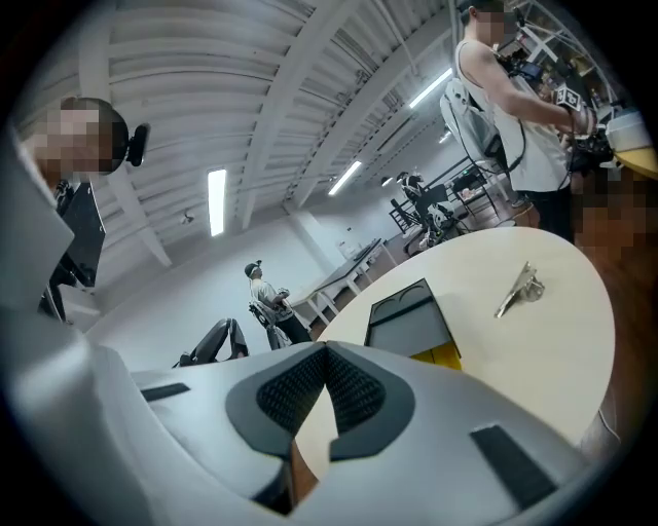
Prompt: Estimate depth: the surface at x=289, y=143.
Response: The estimated depth of the surface at x=289, y=143 from the camera is 2.15 m.

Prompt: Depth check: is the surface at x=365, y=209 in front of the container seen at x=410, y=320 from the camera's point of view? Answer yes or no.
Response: No.

